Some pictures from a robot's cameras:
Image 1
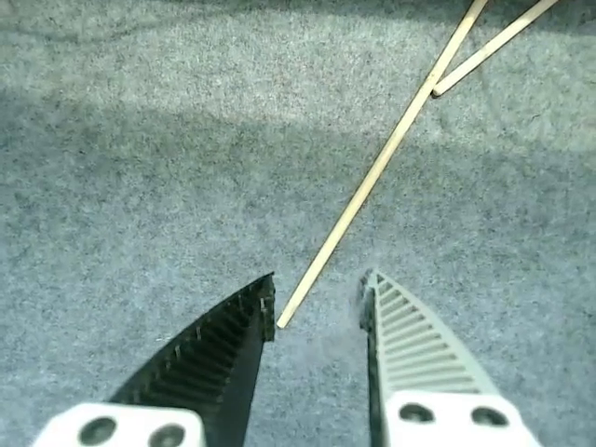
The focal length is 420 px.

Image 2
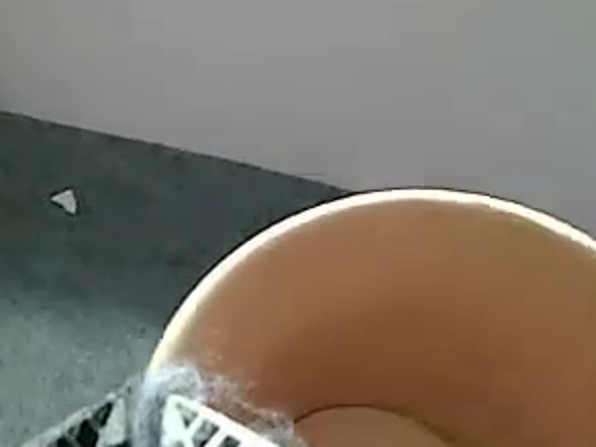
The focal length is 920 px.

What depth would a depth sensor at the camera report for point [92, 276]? 36.8 centimetres
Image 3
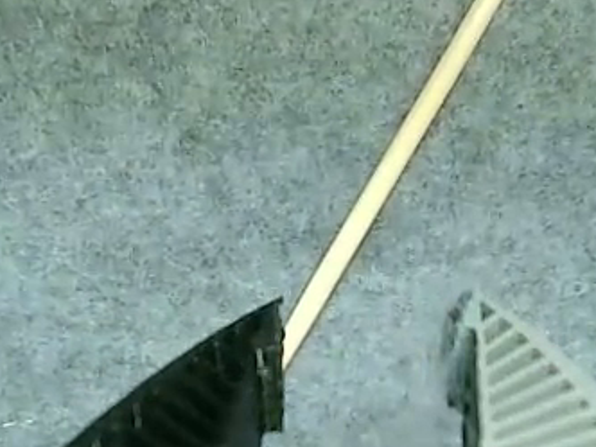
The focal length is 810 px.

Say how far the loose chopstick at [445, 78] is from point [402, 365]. 6.8 centimetres
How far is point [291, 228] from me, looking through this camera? 18.8 centimetres
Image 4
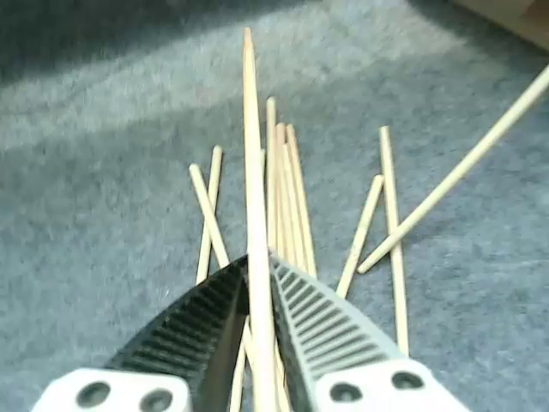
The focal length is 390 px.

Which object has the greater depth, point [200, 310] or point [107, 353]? Point [107, 353]
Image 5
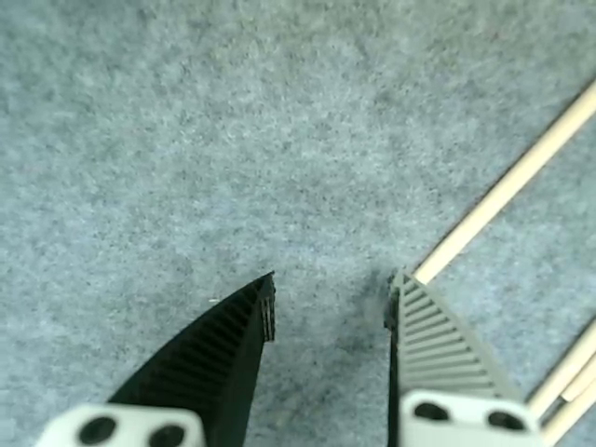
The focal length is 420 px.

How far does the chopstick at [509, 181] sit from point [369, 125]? 4.2 centimetres
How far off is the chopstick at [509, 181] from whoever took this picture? 11.7 centimetres
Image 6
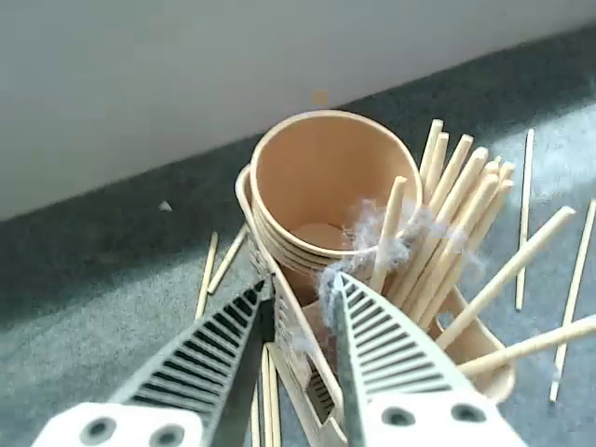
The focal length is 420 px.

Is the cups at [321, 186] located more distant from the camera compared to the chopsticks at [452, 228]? Yes
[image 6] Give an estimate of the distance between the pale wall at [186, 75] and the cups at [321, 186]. 18.6 centimetres
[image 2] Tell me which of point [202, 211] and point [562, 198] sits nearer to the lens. Point [202, 211]
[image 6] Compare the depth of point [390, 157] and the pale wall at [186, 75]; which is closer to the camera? Point [390, 157]
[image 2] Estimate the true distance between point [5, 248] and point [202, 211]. 9.1 centimetres
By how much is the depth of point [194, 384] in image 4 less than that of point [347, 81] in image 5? 3.2 centimetres
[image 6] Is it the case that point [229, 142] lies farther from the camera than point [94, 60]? Yes
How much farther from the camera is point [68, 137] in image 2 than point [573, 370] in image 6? 8.1 centimetres
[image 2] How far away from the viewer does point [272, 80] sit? 43.5 centimetres
